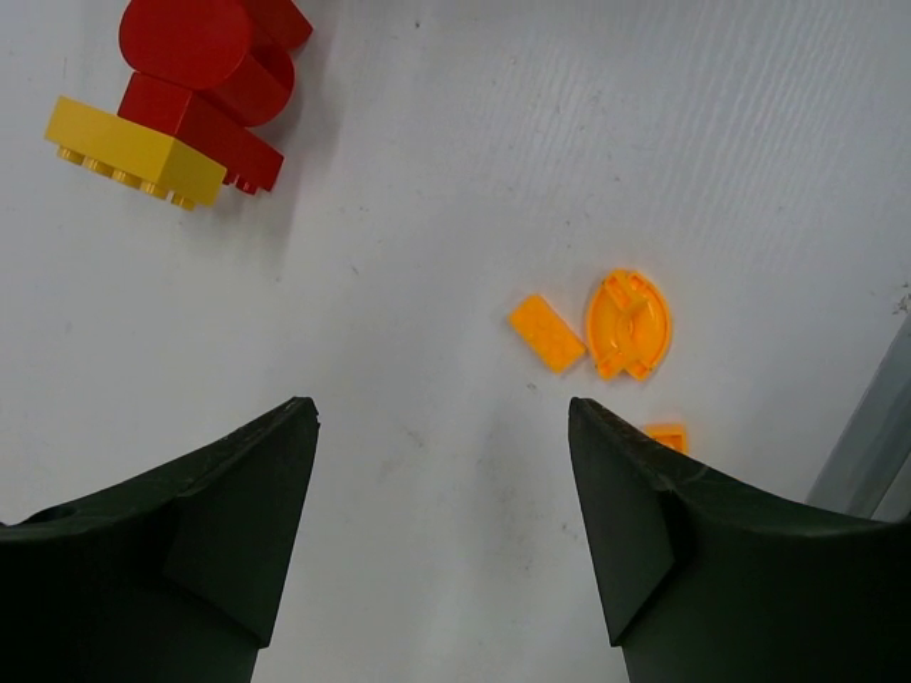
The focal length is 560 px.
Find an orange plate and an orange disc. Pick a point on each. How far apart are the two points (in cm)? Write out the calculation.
Orange plate: pixel (548, 332), depth ≈ 22.9 cm
Orange disc: pixel (629, 325), depth ≈ 21.7 cm
Offset in the image plane ≈ 3.0 cm
Depth offset = 22.9 − 21.7 = 1.2 cm
Distance = √(offset in the image plane² + depth offset²) = √(3.0² + 1.2²) = 3.2 cm
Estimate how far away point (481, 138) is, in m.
0.234
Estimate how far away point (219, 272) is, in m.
0.294
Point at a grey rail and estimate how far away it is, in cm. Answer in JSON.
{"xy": [871, 441], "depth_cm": 20.2}
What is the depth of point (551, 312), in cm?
23.1
